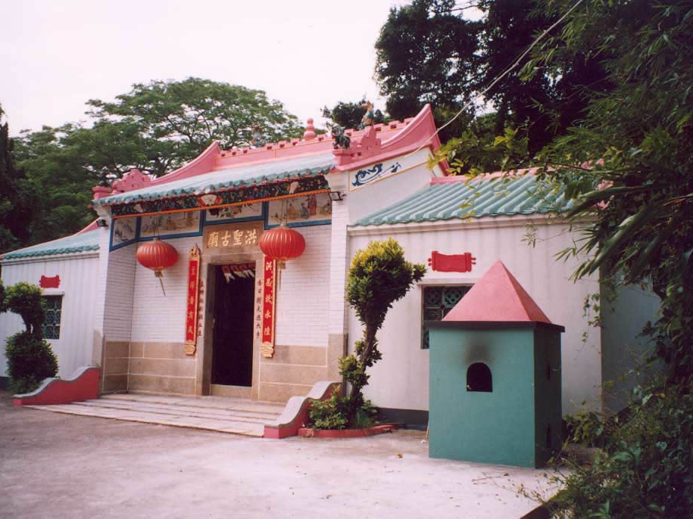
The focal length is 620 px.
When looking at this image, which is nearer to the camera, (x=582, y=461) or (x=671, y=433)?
(x=671, y=433)

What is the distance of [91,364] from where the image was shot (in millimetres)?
10665

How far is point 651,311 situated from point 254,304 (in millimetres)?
6126

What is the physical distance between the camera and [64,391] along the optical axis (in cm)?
988

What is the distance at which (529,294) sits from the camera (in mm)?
7308

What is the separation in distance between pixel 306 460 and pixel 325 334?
3.19 meters

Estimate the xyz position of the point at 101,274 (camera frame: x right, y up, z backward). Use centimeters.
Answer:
(-428, -26, -1075)

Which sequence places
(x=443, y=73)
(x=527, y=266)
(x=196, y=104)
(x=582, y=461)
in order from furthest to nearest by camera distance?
(x=196, y=104), (x=443, y=73), (x=527, y=266), (x=582, y=461)

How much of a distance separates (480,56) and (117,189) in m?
10.2

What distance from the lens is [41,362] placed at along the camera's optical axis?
10455 mm

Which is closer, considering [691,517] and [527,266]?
[691,517]

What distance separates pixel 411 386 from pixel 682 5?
531cm

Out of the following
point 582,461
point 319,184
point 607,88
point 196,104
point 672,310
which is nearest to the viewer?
point 672,310

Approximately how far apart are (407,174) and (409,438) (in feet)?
14.7

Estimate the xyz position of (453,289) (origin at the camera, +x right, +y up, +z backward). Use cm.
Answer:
(137, -38, -792)

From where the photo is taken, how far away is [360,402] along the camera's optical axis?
24.9ft

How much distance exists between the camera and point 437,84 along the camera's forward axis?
55.0 ft

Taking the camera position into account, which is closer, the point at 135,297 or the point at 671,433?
the point at 671,433

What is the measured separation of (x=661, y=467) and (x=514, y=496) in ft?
4.33

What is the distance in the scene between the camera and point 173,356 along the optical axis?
34.0 feet

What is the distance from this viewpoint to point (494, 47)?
52.0ft

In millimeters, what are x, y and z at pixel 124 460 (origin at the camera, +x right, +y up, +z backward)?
(-2046, -1854, -5684)

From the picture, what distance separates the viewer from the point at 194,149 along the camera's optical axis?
70.9ft
